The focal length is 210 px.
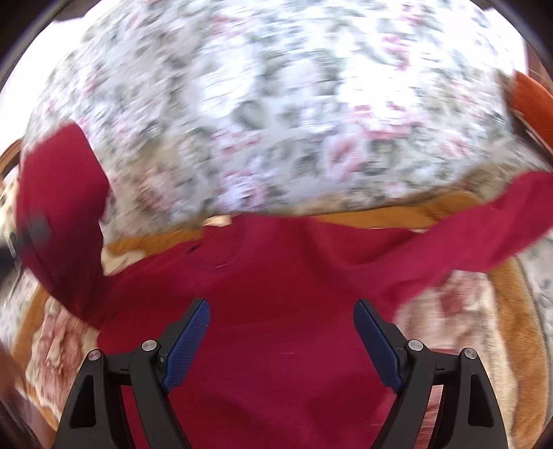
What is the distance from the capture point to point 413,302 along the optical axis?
189 millimetres

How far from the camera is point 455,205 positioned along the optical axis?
0.240 m

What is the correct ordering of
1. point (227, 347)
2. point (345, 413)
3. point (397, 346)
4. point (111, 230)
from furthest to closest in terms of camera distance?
1. point (111, 230)
2. point (227, 347)
3. point (345, 413)
4. point (397, 346)

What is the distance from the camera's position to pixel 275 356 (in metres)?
0.165

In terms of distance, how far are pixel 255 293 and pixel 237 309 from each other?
2.7 cm

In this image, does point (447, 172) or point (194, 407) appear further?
point (447, 172)

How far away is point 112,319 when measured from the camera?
21.0 cm

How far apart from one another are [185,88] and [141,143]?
12.0 centimetres

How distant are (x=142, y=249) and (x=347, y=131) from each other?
40.1 cm

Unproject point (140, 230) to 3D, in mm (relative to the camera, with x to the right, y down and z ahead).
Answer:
(-276, -29, 364)

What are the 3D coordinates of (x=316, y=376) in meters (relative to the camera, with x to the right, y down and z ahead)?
(0.032, 0.110, 0.152)

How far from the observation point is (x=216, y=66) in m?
0.225

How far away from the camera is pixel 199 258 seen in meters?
0.245

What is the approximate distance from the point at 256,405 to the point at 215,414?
4.1cm

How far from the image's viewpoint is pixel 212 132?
0.881ft

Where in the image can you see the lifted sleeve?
[62,214]

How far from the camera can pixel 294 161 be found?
27.9cm

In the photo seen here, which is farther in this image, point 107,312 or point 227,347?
point 107,312
